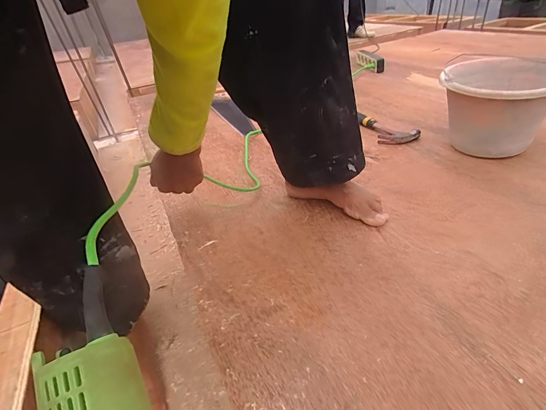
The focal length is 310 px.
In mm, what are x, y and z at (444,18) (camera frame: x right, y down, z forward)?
(1316, -1426, 2244)

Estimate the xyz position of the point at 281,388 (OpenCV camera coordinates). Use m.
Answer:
(0.011, 0.197, 0.330)

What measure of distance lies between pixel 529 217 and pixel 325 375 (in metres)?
0.46

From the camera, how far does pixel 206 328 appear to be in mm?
403

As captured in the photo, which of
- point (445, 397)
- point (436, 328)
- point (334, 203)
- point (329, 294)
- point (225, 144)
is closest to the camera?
point (445, 397)

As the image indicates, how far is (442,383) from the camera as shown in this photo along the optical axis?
309 mm

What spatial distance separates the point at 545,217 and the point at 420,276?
28.2 centimetres

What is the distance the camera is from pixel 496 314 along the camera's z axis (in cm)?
36.4

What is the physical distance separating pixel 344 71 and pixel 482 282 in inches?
13.65

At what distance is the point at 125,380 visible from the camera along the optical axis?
0.21m

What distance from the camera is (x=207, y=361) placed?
1.845 feet

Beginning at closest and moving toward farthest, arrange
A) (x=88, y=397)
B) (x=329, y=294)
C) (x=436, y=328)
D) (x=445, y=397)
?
(x=88, y=397) < (x=445, y=397) < (x=436, y=328) < (x=329, y=294)

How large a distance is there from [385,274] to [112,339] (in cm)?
35.2

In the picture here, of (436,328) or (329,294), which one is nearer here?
(436,328)

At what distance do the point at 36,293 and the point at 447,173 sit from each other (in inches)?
29.28

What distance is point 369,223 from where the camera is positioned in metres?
0.53

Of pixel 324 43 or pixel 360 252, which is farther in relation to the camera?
pixel 360 252

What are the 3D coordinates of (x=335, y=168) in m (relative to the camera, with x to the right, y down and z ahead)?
(0.100, -0.057, 0.482)

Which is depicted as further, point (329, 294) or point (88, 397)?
point (329, 294)

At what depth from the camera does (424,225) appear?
0.51 meters

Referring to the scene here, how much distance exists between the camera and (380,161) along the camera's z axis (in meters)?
0.71

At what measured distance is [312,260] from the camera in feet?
1.57

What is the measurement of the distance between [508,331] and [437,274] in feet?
0.34
